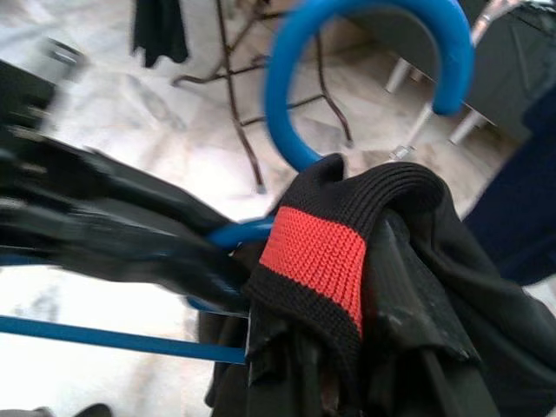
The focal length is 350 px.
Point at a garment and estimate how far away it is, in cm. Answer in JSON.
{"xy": [159, 34], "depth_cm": 78.8}
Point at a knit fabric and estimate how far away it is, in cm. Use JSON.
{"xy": [307, 274], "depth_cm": 5.8}
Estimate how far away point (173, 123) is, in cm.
120.0
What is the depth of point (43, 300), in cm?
82.5
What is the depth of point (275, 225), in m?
0.07
